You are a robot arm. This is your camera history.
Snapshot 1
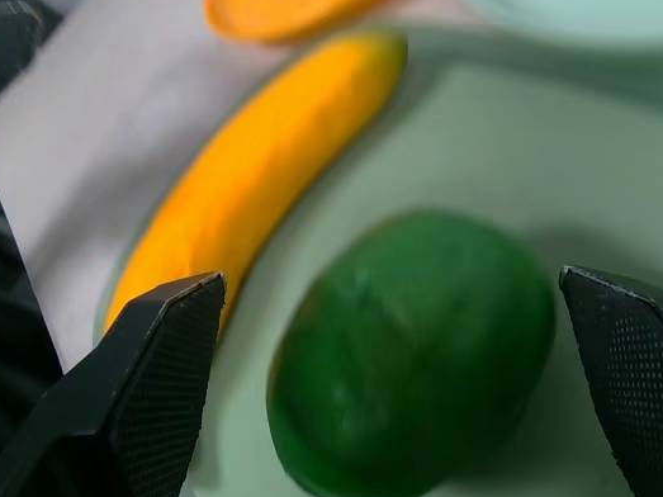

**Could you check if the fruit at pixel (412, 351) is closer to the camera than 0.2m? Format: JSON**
{"value": true}

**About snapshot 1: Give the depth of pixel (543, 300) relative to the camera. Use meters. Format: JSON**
{"value_m": 0.094}

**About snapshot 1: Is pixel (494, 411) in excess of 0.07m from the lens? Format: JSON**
{"value": true}

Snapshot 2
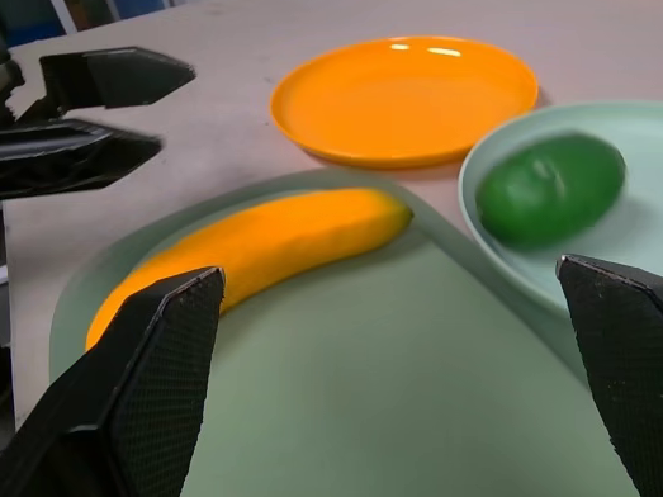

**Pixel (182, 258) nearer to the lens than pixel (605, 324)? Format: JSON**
{"value": false}

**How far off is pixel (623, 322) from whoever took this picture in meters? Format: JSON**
{"value_m": 0.079}

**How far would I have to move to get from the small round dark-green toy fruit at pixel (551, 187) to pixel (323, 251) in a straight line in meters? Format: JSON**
{"value_m": 0.111}

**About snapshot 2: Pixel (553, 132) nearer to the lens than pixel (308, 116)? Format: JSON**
{"value": true}

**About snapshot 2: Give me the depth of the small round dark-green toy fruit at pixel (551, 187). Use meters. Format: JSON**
{"value_m": 0.232}

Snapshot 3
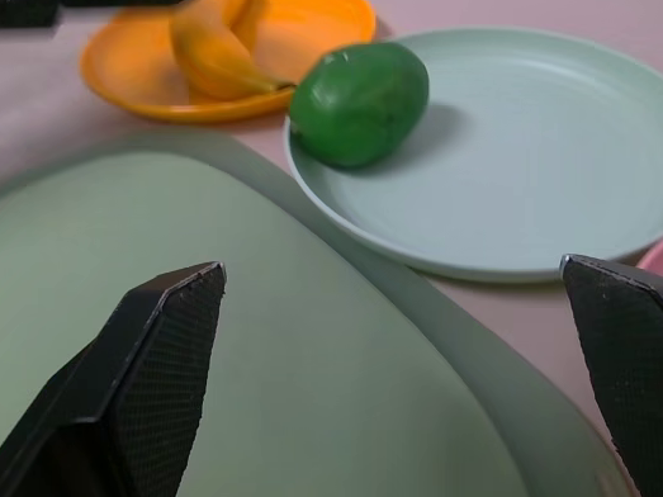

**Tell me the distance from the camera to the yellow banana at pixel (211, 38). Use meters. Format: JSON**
{"value_m": 0.294}

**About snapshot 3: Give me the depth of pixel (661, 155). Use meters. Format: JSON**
{"value_m": 0.232}

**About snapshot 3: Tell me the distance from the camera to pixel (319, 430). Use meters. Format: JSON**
{"value_m": 0.164}

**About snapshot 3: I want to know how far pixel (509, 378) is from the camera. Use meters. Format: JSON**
{"value_m": 0.173}

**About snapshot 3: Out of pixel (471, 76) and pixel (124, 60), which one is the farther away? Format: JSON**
{"value": "pixel (124, 60)"}

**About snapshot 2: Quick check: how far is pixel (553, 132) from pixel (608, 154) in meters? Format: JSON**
{"value_m": 0.073}

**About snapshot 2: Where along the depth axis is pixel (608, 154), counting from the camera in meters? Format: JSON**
{"value_m": 0.236}

